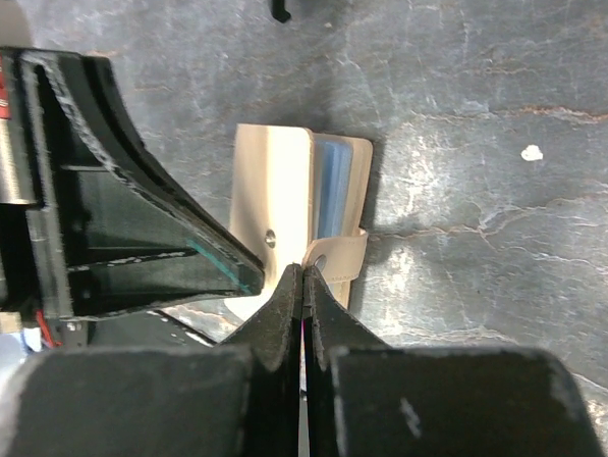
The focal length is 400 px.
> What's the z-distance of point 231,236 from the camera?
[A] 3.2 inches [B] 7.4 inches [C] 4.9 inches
[B]
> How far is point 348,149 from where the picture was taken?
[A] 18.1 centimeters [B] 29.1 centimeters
[A]
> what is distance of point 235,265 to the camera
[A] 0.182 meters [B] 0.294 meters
[A]
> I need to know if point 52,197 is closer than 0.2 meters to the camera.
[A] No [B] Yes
[B]
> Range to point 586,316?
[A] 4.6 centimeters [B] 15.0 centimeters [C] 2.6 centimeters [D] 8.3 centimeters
[B]
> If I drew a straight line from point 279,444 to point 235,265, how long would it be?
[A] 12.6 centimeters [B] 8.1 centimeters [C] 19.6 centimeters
[A]
